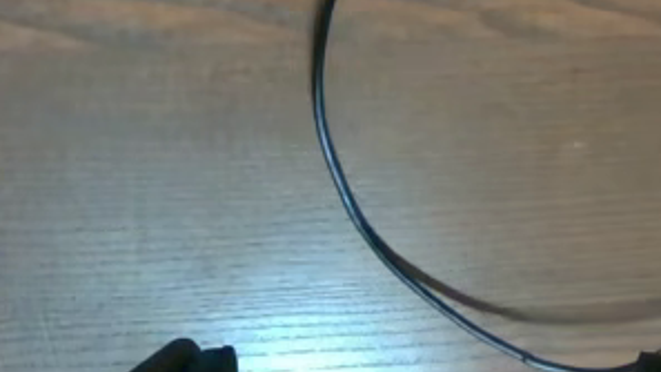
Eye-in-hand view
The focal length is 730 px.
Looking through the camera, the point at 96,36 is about 306 millimetres away.
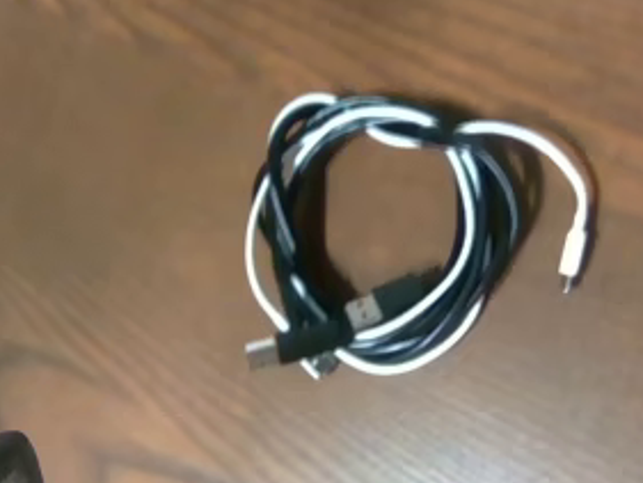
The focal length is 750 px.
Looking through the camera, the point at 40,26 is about 513 millimetres away.
